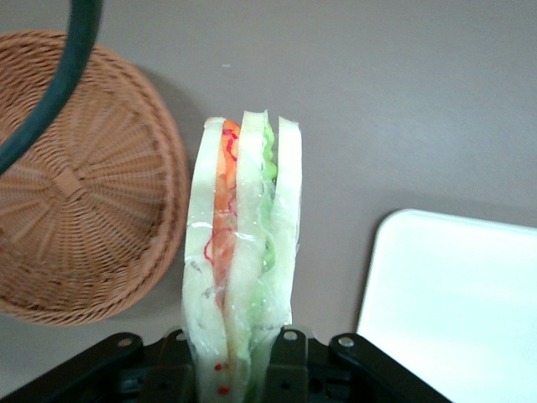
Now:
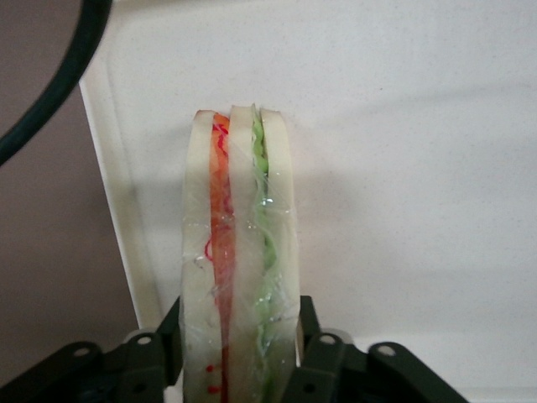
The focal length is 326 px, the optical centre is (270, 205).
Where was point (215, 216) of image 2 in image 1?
moved
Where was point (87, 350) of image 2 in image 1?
on the gripper
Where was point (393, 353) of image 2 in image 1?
on the gripper
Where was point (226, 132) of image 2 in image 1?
moved
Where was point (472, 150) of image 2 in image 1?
out of view
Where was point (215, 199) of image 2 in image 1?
moved
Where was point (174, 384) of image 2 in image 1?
on the gripper
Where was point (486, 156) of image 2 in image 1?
out of view
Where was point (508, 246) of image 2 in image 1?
out of view
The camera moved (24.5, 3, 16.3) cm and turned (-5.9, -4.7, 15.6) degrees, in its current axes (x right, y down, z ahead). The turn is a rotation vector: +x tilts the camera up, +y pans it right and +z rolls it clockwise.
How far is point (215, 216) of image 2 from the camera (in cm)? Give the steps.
Same point in image 1: it moved, so can't triangulate
Depth ≈ 13.0 cm
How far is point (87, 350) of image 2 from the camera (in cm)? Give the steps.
Same point in image 1: it moves with the camera, so can't triangulate
Depth ≈ 10.8 cm
